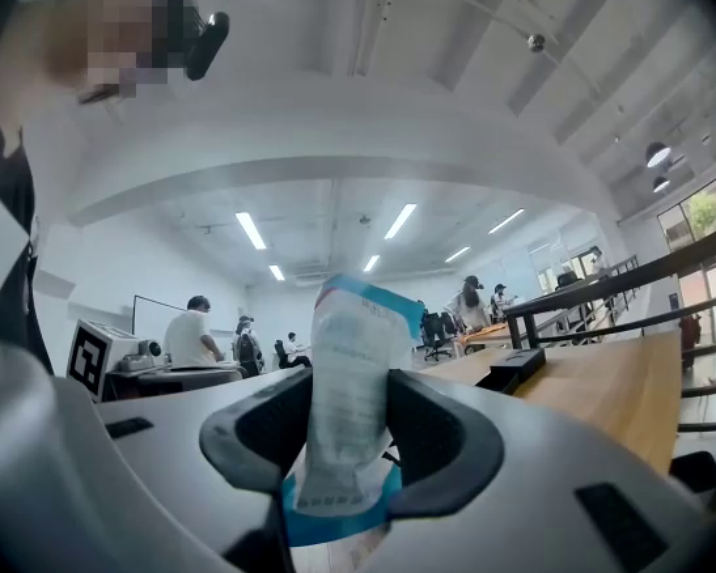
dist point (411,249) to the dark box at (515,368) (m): 6.57
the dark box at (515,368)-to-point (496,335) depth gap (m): 1.08
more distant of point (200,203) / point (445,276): point (445,276)
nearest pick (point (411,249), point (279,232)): point (279,232)
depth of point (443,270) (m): 7.49
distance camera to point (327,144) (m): 1.17
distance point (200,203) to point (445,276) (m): 7.89
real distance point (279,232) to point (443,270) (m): 6.13
